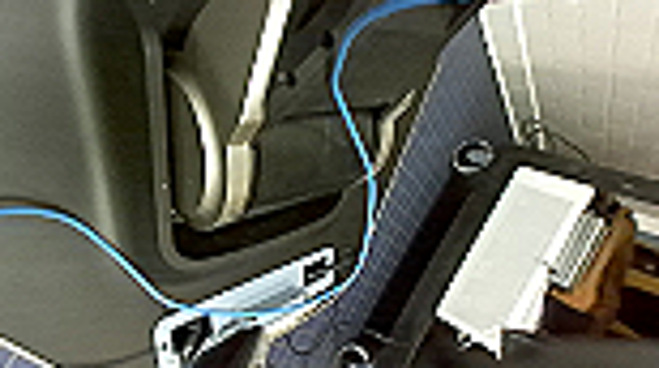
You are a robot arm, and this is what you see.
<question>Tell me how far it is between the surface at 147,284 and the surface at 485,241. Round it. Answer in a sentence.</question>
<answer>Measured in 3D, the distance from the surface at 147,284 to the surface at 485,241 is 111 centimeters.</answer>
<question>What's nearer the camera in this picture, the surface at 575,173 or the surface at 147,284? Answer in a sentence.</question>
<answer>Of the surface at 575,173 and the surface at 147,284, the lower depth value goes to the surface at 147,284.</answer>
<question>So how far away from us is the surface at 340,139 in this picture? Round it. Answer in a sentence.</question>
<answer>The depth of the surface at 340,139 is 30 centimeters.</answer>
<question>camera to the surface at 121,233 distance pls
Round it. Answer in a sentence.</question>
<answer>Seen from the camera, the surface at 121,233 lies at a depth of 28 centimeters.</answer>
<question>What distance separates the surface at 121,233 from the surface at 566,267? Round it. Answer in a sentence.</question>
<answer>Taking depth into account, the surface at 121,233 and the surface at 566,267 are 118 centimeters apart.</answer>
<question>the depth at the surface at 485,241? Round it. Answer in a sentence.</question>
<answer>The surface at 485,241 has a depth from the camera of 120 centimeters.</answer>
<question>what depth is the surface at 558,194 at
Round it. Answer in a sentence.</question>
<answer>Measured from the camera, the surface at 558,194 is 117 centimeters away.</answer>
